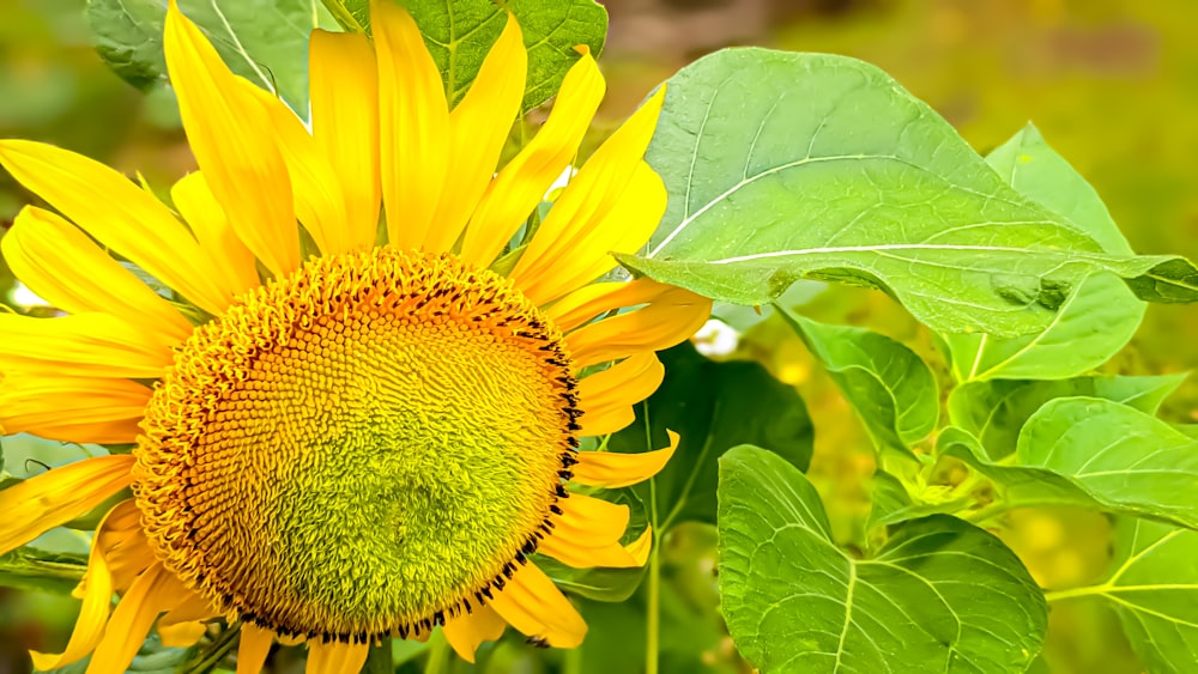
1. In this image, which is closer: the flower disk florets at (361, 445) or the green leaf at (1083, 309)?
The flower disk florets.
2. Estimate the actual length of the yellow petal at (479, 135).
Approximately 0.073 m.
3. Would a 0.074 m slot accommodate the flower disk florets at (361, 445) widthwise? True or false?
False.
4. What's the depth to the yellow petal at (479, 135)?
Approximately 0.419 m.
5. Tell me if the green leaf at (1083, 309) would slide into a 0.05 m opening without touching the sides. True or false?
False.
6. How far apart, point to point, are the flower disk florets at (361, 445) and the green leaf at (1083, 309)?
Approximately 0.337 m.
